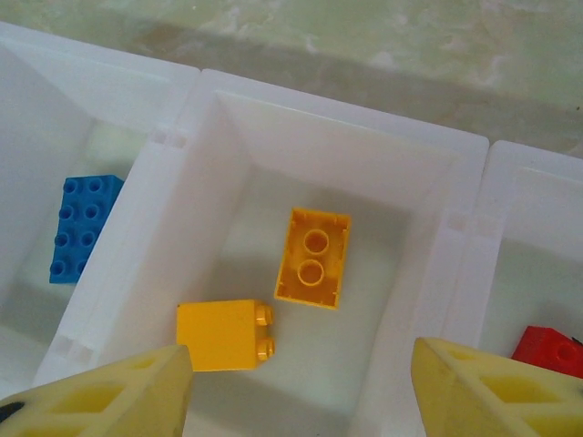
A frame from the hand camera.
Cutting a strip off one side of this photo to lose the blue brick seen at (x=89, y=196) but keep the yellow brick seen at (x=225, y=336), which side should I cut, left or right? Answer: left
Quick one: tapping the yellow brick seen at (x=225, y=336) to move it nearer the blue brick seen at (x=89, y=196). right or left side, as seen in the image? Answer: right
